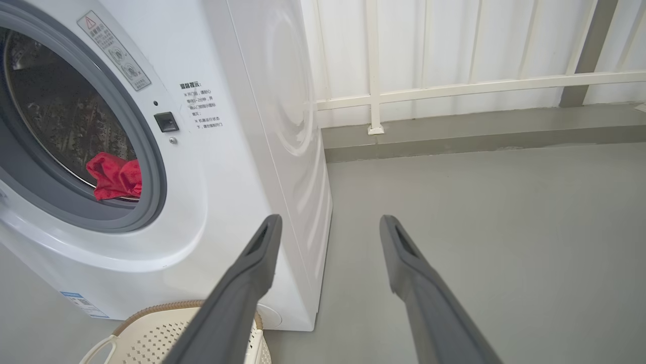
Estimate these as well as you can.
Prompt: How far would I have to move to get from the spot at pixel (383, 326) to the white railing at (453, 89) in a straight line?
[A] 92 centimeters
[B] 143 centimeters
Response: A

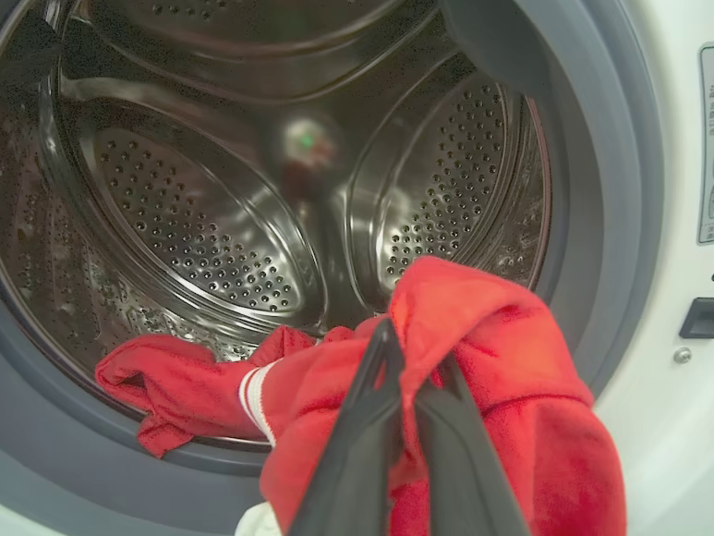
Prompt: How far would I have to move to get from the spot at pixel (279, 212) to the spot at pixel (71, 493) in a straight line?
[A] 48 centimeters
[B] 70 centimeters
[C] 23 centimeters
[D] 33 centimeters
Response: D

